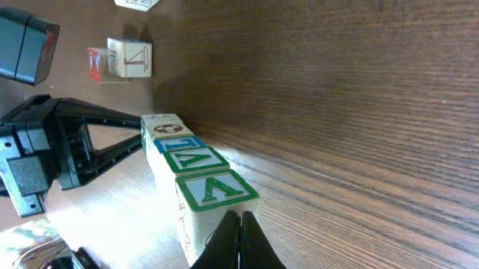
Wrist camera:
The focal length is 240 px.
* **gripper line-up move for the light-wood block seen at (132, 51):** 0.094 meters to the left; 0.049 meters up
* **the green block seen at (235, 191) distance along gripper axis:** 0.015 meters
* **gripper centering move for the green block seen at (235, 191):** 0.001 meters to the left; 0.004 meters up
